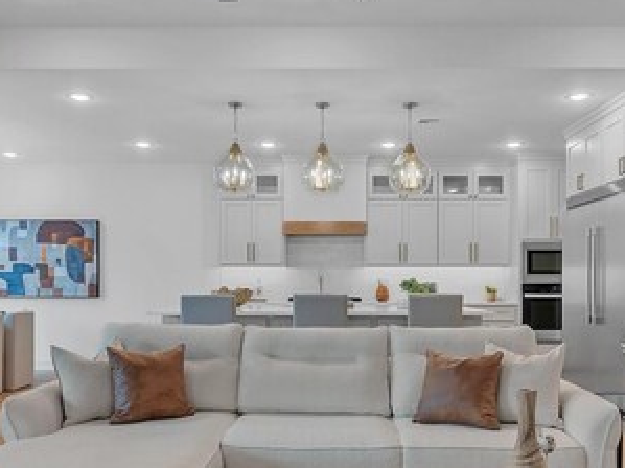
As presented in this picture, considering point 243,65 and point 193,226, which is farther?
point 193,226

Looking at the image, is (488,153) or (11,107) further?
(488,153)

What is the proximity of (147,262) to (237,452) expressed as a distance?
555 cm

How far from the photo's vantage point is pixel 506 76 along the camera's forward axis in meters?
4.56

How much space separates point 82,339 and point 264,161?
313 cm

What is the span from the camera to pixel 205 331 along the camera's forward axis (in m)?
3.26

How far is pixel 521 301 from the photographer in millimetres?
6993

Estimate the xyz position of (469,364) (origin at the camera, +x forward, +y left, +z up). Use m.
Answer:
(2.85, -0.73, -0.61)

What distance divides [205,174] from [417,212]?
263 cm

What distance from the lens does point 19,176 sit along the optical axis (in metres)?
7.94

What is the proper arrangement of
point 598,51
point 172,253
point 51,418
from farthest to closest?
point 172,253, point 598,51, point 51,418

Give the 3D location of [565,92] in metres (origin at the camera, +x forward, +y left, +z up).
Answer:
(4.91, -1.96, 1.08)

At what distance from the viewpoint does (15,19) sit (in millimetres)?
4315

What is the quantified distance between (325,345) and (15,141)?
5092 millimetres

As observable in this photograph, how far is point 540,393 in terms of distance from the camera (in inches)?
110

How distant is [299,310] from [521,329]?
190 centimetres

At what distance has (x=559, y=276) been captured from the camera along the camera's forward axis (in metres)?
6.84

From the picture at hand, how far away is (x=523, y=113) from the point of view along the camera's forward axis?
5.59 metres

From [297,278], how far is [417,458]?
529 cm

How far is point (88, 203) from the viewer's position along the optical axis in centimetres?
790

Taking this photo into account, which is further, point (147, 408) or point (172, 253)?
point (172, 253)

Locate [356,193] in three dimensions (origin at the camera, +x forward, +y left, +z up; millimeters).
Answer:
(7472, -524, 461)

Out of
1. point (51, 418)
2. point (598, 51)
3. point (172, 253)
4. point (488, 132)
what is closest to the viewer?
point (51, 418)
